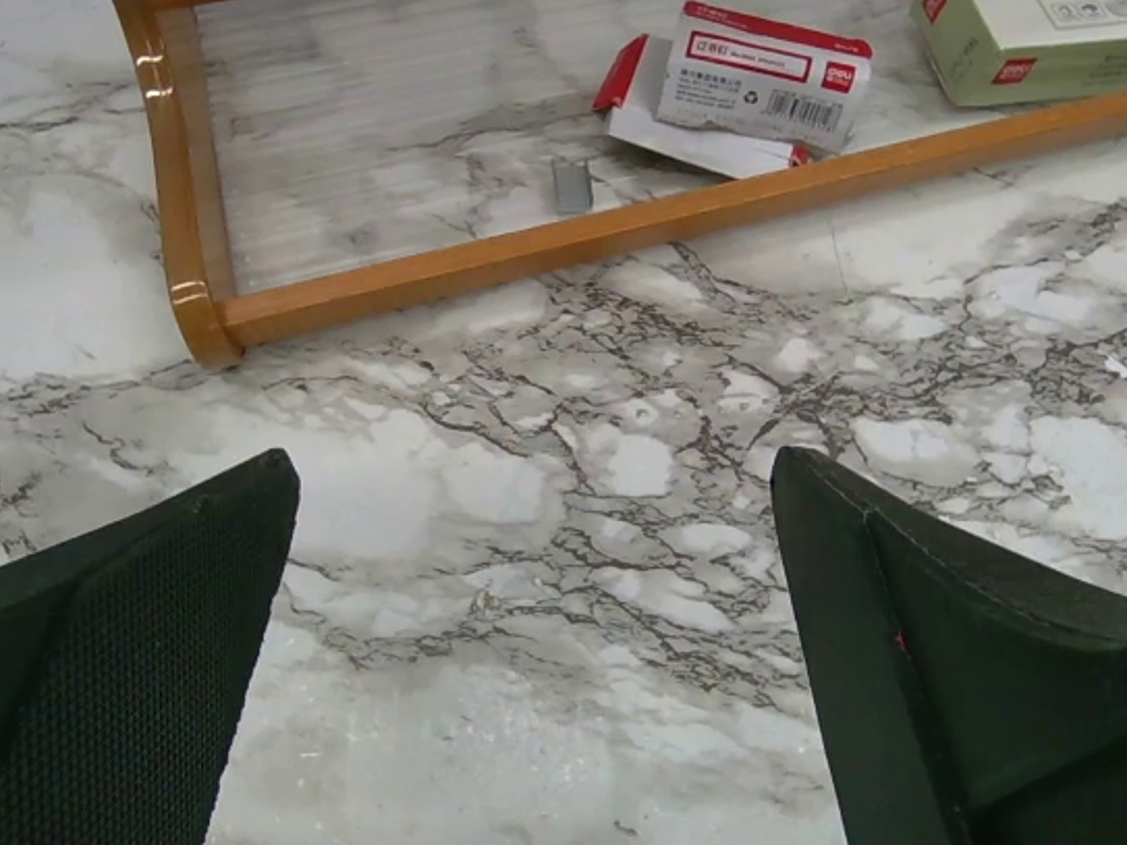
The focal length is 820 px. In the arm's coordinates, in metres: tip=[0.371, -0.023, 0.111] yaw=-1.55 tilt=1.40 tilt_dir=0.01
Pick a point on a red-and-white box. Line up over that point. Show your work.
Red-and-white box: at (754, 75)
Where the gripper would land: (534, 601)
Error right in the image ~ 0.074 m
Error up in the image ~ 0.166 m
Image right, in the arm's axes = (cos(yaw), sin(yaw)) = (cos(-1.55), sin(-1.55)) = (0.021, -1.000)
Image up, in the arm's axes = (-sin(yaw), cos(yaw)) = (1.000, 0.021)
Move = error right * image right + error up * image up = 0.074 * (0.021, -1.000) + 0.166 * (1.000, 0.021) = (0.168, -0.071) m
New position = tip + move = (0.371, -0.023) + (0.168, -0.071) = (0.539, -0.094) m
Distance to move = sqrt(0.168**2 + (-0.071)**2) = 0.182 m
Lined up to begin with (within 0.02 m)? 0.182 >= 0.02, so no
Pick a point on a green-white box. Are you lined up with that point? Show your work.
Green-white box: at (1080, 17)
Where the gripper would land: (534, 601)
Error right in the image ~ 0.203 m
Error up in the image ~ 0.204 m
Image right, in the arm's axes = (cos(yaw), sin(yaw)) = (cos(-1.55), sin(-1.55)) = (0.021, -1.000)
Image up, in the arm's axes = (-sin(yaw), cos(yaw)) = (1.000, 0.021)
Move = error right * image right + error up * image up = 0.203 * (0.021, -1.000) + 0.204 * (1.000, 0.021) = (0.208, -0.199) m
New position = tip + move = (0.371, -0.023) + (0.208, -0.199) = (0.579, -0.222) m
Distance to move = sqrt(0.208**2 + (-0.199)**2) = 0.288 m
Lined up (within 0.02 m)? 0.288 >= 0.02, so no
